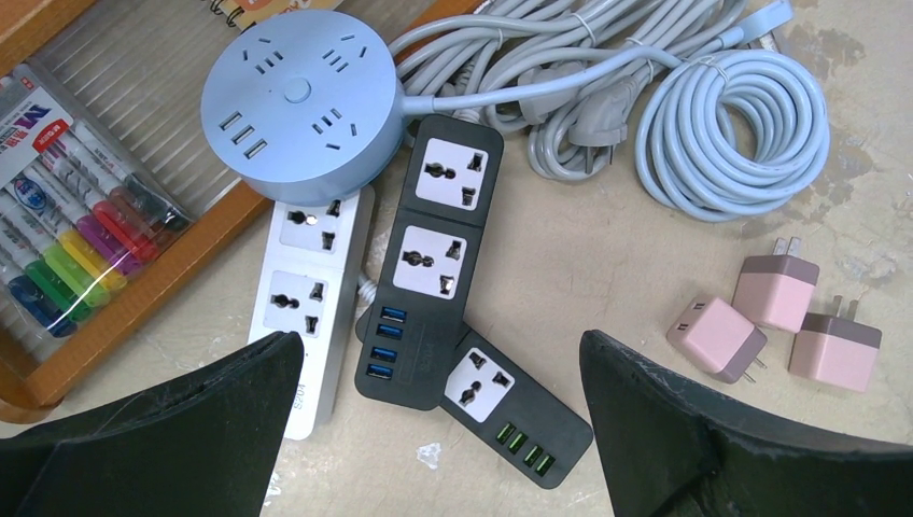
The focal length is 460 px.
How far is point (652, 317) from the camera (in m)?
0.320
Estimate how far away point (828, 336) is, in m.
0.301
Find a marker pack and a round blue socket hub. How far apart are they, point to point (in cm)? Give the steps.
Marker pack: at (93, 220), depth ≈ 26.5 cm
Round blue socket hub: at (303, 91), depth ≈ 24.4 cm
Gap in the image plane ≈ 14.6 cm
Depth gap = 26.5 - 24.4 = 2.1 cm
Total distance = √(gap in the image plane² + depth gap²) = √(14.6² + 2.1²) = 14.8 cm
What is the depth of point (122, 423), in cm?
7.5
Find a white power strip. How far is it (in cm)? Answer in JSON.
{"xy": [318, 234], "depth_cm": 26.7}
